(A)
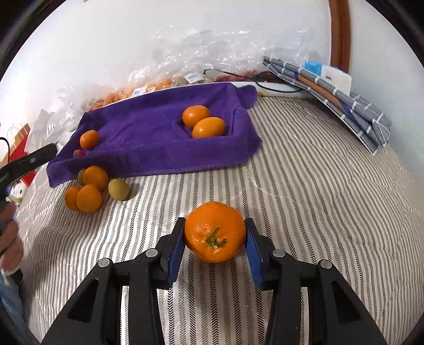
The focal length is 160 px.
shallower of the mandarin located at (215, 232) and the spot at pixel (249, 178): The mandarin located at (215, 232)
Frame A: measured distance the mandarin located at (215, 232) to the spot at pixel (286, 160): 13.2 centimeters
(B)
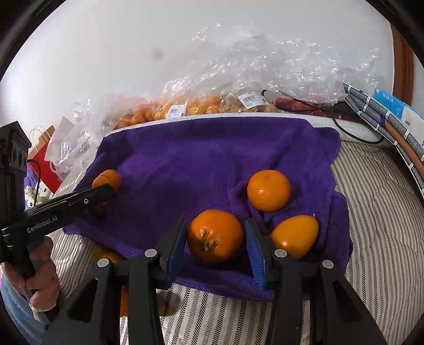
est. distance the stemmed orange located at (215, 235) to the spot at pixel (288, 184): 7.9 centimeters
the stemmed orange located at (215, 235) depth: 9.8 centimeters
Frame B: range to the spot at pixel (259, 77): 27.0 centimeters
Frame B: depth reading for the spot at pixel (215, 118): 23.3 centimeters
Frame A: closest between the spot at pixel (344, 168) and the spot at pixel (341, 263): The spot at pixel (341, 263)
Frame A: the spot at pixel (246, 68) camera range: 30.2 centimeters
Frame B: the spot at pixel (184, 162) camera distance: 22.1 centimeters
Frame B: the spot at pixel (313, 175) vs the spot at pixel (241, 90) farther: The spot at pixel (241, 90)
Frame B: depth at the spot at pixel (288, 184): 13.3 centimeters
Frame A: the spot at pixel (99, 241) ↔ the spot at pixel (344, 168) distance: 30.0 centimeters
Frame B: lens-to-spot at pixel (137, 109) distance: 37.1 centimeters
